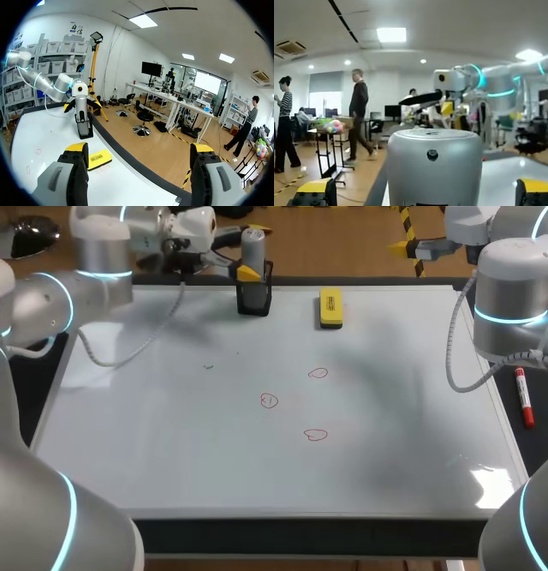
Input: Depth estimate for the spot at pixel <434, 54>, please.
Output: Approximately 4.13 metres
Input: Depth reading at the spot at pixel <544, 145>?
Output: Approximately 1.80 metres
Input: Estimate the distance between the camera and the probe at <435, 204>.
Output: Approximately 0.06 metres
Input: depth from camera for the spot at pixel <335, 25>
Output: Approximately 2.50 metres
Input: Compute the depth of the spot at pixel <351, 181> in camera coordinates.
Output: Approximately 1.94 metres
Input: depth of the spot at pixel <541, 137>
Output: Approximately 1.86 metres
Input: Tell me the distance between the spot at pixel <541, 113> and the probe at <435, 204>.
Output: Approximately 5.25 metres
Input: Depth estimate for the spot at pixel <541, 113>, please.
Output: Approximately 3.47 metres
